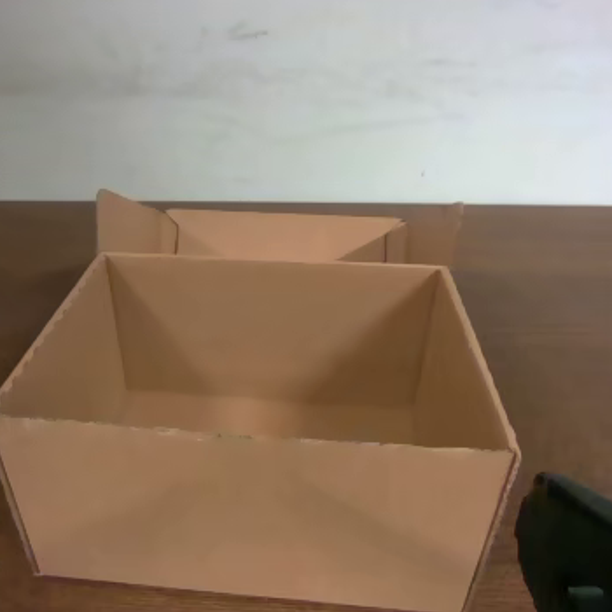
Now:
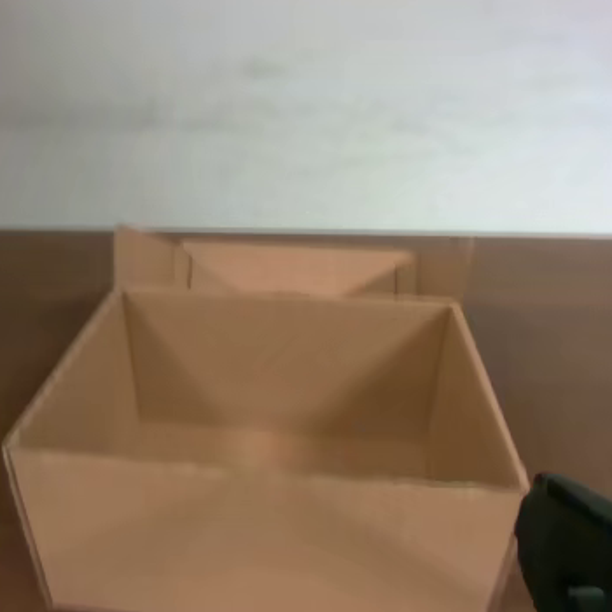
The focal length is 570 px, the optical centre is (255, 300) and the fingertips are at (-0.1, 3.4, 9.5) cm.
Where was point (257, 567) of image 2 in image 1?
[245, 534]
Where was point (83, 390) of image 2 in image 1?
[65, 357]
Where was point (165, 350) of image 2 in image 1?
[150, 317]
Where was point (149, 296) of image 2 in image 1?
[133, 260]
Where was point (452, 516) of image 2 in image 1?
[440, 479]
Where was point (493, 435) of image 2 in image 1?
[482, 398]
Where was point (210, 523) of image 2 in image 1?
[197, 489]
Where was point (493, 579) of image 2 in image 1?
[479, 551]
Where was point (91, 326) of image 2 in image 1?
[73, 291]
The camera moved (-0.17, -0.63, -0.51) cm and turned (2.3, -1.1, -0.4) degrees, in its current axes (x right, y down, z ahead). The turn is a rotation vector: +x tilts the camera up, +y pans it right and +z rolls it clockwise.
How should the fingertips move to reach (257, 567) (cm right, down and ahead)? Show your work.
In image 1: (245, 534)
Lens distortion: small
Without the rotation = (245, 534) rotated by (-2.3, 1.1, 0.4) degrees = (254, 561)
Parallax in y = 561 - 567 = -6 px, too small to triangulate
Estimated depth ≈ 23.2 cm
Right of the camera = (x - centre x) * depth / focal length = (257 - 255) * 23.2 / 570 = 0.1 cm
Down from the camera = (y - centre y) * depth / focal length = (567 - 300) * 23.2 / 570 = 10.9 cm
From the fingertips = (right, down, depth) - fingertips = (0.1, 10.9, 23.2) - (-0.1, 3.4, 9.5) = (0.2, 7.5, 13.7) cm
Would closing now pinch that exact spot? no
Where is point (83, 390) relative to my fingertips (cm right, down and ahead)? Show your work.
In image 1: (65, 357)
Lens distortion: small
Without the rotation = (65, 357) rotated by (-2.3, 1.1, 0.4) degrees = (76, 378)
Parallax in y = 378 - 390 = -12 px
Pixels from centre = 378 - 300 = 78 px
Depth = (focal length * move down - pixels from centre * move ahead) / parallax = (570 * (-0.63) - 78 * (-0.51)) / (-12) = (-359.1 - (-39.78)) / (-12) = -319.32 / (-12) = 26.6 cm
Right of the camera = (x - centre x) * depth / focal length = (83 - 255) * 26.6 / 570 = -8.0 cm
Down from the camera = (y - centre y) * depth / focal length = (390 - 300) * 26.6 / 570 = 4.2 cm
From the fingertips = (right, down, depth) - fingertips = (-8.0, 4.2, 26.6) - (-0.1, 3.4, 9.5) = (-7.9, 0.8, 17.1) cm
Would closing now pinch that exact spot? no
